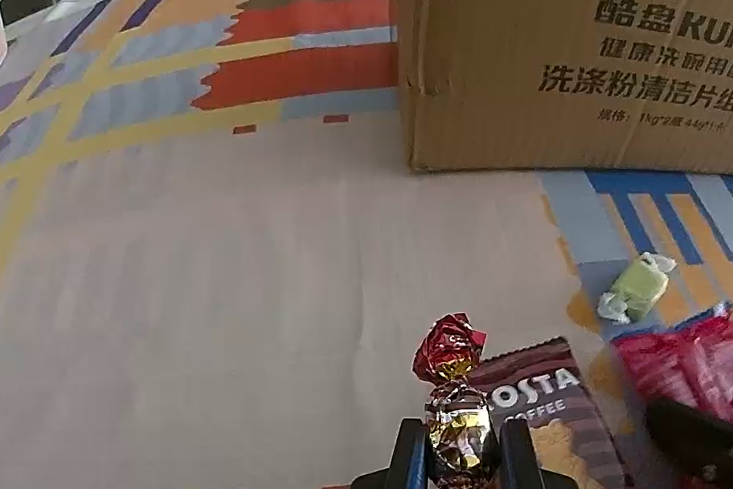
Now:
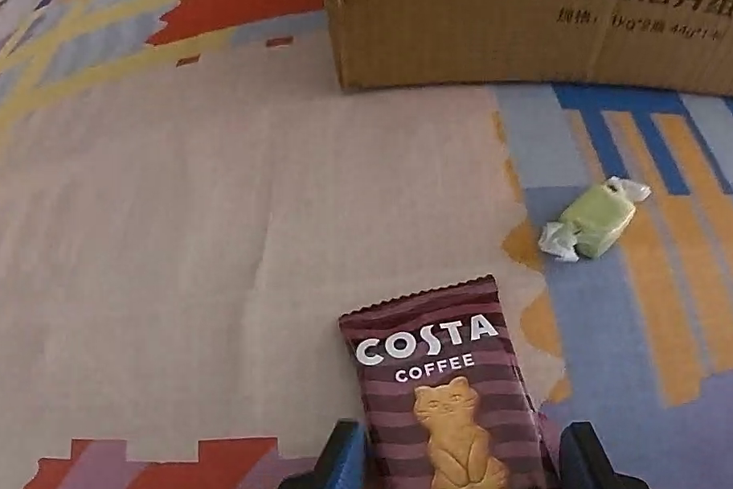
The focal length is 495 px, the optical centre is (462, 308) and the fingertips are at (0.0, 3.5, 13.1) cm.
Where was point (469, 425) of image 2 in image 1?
[569, 455]
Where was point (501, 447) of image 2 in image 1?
[595, 470]
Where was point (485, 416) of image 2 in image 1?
[580, 447]
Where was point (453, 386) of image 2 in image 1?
[552, 426]
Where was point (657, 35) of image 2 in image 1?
[675, 128]
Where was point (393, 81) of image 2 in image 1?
[456, 166]
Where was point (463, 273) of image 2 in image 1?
[539, 336]
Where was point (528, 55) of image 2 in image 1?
[572, 147]
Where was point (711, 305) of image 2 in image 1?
[728, 353]
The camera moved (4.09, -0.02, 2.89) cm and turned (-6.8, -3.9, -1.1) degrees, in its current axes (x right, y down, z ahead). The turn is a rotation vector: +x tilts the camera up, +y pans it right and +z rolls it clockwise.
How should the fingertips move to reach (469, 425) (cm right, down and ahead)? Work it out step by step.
In image 1: (569, 455)
Lens distortion: small
Without the rotation = (569, 455) rotated by (6.8, 3.9, 1.1) degrees = (599, 397)
Disparity in x = 599 − 469 = 130 px
Pixels from centre = 599 − 462 = 137 px
Depth = (focal length × move right − pixels from centre × move ahead) ÷ disparity = (495 × 4.09 − 137 × 2.89) ÷ 130 = (2024.55 − 395.93) ÷ 130 = 1628.62 ÷ 130 = 12.5 cm
Right of the camera = (x − centre x) × depth ÷ focal length = (469 − 462) × 12.5 ÷ 495 = 0.2 cm
Down from the camera = (y − centre y) × depth ÷ focal length = (425 − 308) × 12.5 ÷ 495 = 3.0 cm
Offset = (right, down, depth) − fingertips = (0.2, 3.0, 12.5) − (0.0, 3.5, 13.1) = (0.2, -0.5, -0.6) cm
Is that point where the fingertips would close? yes
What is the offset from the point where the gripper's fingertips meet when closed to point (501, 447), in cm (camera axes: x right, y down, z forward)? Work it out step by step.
In image 1: (595, 470)
Lens distortion: too large to triangulate
Depth ≈ 11.8 cm
Right of the camera = (x − centre x) × depth ÷ focal length = (501 − 462) × 11.8 ÷ 495 = 0.9 cm
Down from the camera = (y − centre y) × depth ÷ focal length = (447 − 308) × 11.8 ÷ 495 = 3.3 cm
Offset = (right, down, depth) − fingertips = (0.9, 3.3, 11.8) − (0.0, 3.5, 13.1) = (0.9, -0.2, -1.3) cm
Is that point where the fingertips would close? yes
